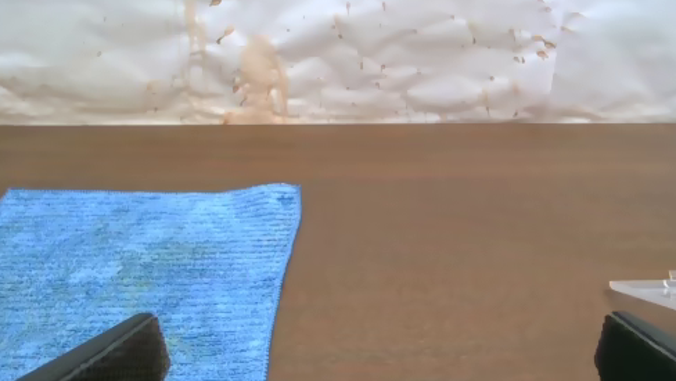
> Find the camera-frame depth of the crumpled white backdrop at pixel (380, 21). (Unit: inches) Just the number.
21.6
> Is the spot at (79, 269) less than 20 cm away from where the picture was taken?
No
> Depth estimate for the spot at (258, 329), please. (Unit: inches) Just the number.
12.5
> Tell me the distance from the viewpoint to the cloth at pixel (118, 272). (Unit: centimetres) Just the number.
37.0
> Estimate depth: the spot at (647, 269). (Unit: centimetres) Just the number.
35.3
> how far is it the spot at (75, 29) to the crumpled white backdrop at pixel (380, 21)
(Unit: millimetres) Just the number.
375
